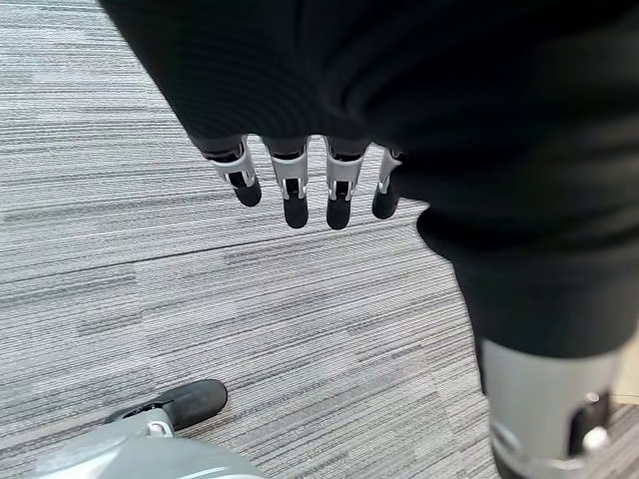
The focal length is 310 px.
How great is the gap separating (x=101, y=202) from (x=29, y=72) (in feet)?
0.822

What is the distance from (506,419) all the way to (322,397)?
0.519m

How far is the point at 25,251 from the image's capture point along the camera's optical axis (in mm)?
459

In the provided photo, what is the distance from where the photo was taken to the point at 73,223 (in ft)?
1.598

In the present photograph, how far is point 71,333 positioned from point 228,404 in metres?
0.251

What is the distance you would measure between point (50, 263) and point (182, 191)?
8.60 inches

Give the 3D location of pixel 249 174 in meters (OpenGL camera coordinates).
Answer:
(-0.039, 0.042, -0.158)

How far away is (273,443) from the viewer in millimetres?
499

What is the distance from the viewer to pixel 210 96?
73mm

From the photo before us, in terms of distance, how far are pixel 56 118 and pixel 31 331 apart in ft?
1.116

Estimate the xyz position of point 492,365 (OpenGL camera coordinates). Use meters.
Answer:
(0.035, -0.023, -0.067)

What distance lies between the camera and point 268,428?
0.502 meters

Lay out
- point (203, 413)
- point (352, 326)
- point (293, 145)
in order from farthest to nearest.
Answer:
point (352, 326) > point (203, 413) > point (293, 145)

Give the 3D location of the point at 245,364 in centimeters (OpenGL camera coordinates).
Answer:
(-13.5, -17.7, -51.8)

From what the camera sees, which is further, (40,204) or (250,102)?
(40,204)

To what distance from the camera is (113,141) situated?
529 millimetres

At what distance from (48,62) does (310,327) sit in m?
0.633

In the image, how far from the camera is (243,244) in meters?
0.566

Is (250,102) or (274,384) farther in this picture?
(274,384)

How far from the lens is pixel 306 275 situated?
0.583 metres

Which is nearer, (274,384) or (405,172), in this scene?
(405,172)

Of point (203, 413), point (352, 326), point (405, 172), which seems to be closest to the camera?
point (405, 172)

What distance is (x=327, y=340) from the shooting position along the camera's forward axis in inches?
22.32
